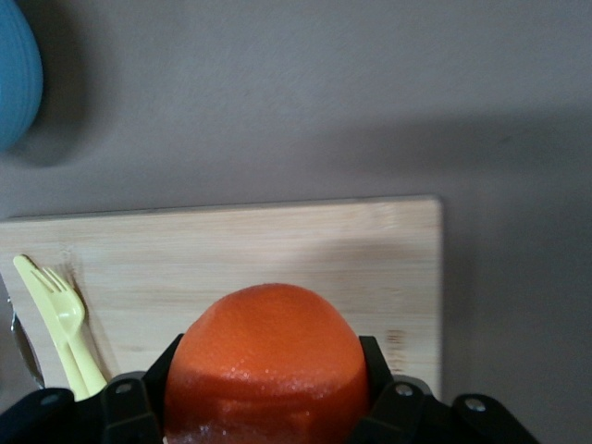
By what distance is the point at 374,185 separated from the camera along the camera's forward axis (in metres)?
0.219

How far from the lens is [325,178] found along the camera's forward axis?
0.224 meters

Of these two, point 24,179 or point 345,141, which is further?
point 24,179

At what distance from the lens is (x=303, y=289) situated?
0.465 feet

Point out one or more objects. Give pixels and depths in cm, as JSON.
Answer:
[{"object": "wooden board", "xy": [278, 258], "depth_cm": 23.1}, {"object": "small orange", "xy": [263, 365], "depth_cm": 10.8}]

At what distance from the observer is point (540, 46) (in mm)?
182

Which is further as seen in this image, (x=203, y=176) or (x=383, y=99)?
(x=203, y=176)

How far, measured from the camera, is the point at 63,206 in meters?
0.268

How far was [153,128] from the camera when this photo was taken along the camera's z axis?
0.236 m

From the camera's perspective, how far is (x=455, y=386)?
0.815 feet

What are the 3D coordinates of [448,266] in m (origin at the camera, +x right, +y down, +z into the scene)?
(0.094, 0.026, 0.225)

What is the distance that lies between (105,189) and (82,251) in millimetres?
49

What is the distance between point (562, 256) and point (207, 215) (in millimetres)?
217

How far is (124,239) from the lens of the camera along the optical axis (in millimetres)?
250

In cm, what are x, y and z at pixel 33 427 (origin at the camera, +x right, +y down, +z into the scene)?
(-6.9, 5.2, 9.3)

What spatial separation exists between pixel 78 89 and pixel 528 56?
273mm

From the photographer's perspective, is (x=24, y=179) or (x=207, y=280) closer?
(x=207, y=280)

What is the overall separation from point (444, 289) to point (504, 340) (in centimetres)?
5.3
